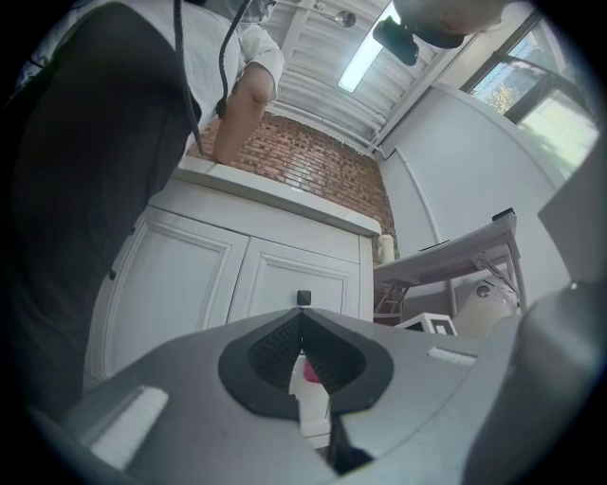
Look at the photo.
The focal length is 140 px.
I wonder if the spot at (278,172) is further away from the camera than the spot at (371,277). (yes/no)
yes

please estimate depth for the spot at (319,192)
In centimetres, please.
113.1

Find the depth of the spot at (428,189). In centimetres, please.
108.0

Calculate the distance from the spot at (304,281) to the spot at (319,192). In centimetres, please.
96.0

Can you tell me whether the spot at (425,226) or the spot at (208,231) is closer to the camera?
spot at (208,231)

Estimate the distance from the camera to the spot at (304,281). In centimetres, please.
31.0

